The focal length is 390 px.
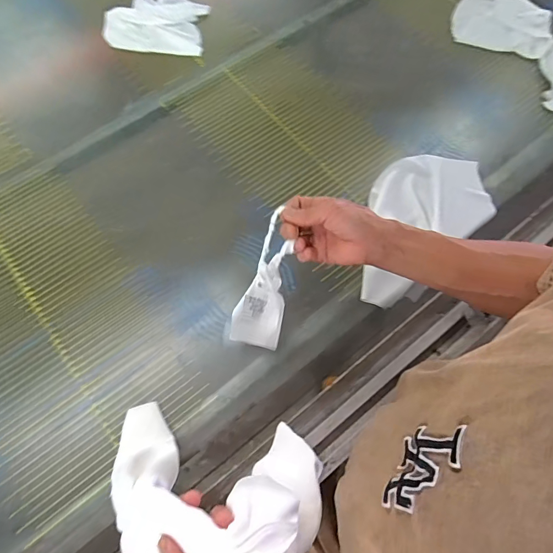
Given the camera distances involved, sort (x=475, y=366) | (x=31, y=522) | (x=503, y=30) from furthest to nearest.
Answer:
1. (x=503, y=30)
2. (x=31, y=522)
3. (x=475, y=366)

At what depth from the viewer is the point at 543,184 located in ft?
2.182

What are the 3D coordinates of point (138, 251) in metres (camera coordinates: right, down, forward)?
(-0.213, -0.038, 0.598)

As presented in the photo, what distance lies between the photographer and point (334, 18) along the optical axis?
2.614 ft

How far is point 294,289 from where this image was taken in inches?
22.99

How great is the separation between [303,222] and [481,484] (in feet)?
1.009

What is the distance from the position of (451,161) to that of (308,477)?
0.549 m

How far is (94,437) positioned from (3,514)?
0.130m

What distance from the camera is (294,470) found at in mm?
447

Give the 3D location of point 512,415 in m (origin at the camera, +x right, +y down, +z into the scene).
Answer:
(0.133, 0.078, 0.223)

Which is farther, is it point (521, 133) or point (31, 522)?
point (521, 133)

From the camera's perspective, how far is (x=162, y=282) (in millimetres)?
584

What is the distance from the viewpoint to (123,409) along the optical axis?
0.513m

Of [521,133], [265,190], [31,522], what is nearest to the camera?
[31,522]

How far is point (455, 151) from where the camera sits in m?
0.686

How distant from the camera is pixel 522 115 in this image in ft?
2.385

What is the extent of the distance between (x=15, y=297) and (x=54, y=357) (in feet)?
0.376

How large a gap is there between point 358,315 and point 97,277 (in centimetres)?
39.1

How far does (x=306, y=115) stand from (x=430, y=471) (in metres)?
0.606

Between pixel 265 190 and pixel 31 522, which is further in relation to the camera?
pixel 265 190

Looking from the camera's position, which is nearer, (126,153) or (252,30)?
(126,153)

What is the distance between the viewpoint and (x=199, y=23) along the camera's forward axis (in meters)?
0.784

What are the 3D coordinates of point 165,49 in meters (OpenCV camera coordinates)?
(-0.213, -0.436, 0.745)
